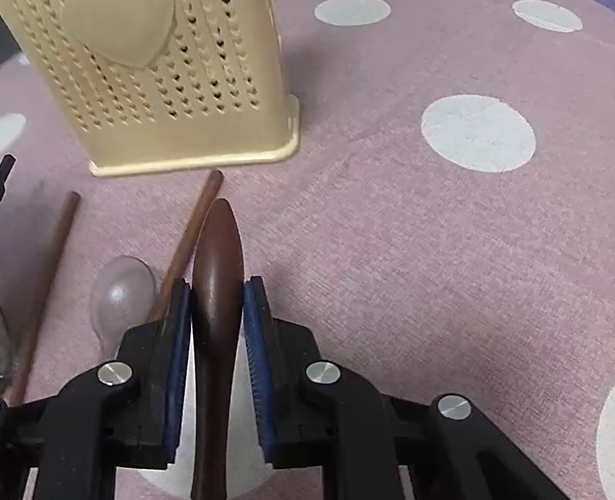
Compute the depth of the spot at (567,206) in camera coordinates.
Depth: 19.1 centimeters.
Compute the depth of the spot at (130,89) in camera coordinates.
Depth: 19.6 centimeters.
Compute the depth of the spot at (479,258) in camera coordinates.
Depth: 18.3 centimeters.
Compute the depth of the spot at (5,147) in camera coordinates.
Depth: 28.8 centimeters.
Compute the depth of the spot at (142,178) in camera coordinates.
Depth: 23.9 centimeters.
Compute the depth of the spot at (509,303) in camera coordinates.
Depth: 16.8 centimeters.
